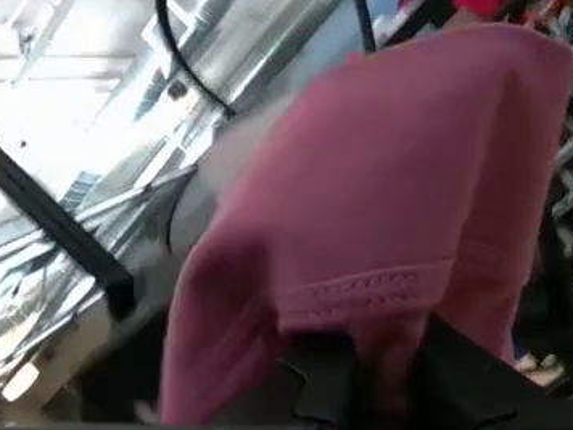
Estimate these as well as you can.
Estimate depth: point x=396, y=413. Tell me briefly. Looks like 8.3 cm.
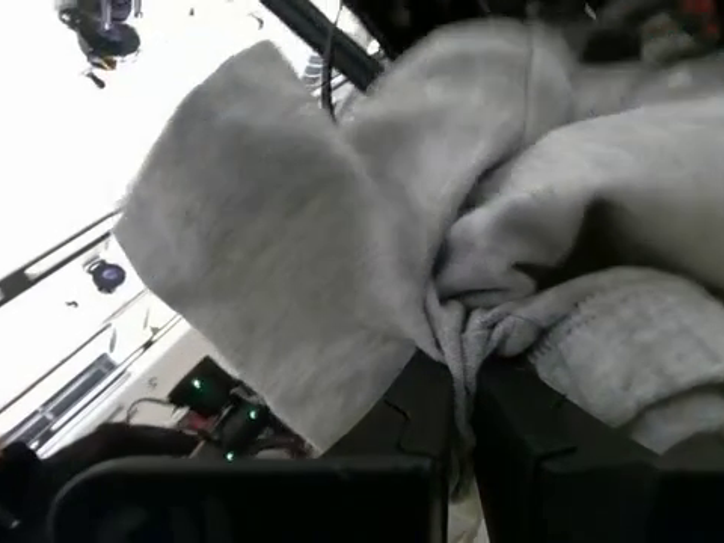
Estimate depth: point x=267, y=288. Tell me briefly. Looks like 10.2 cm.
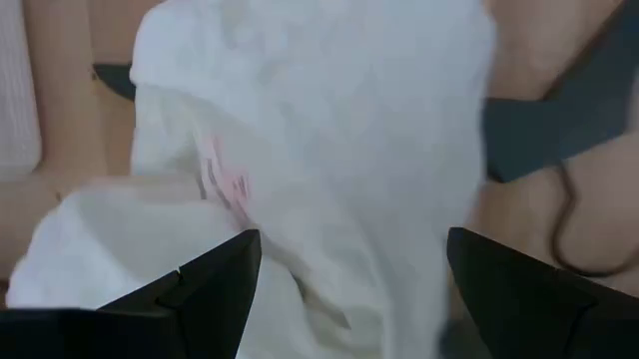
Estimate depth: point x=489, y=265. Tell me briefly. Looks like 8.2 cm.
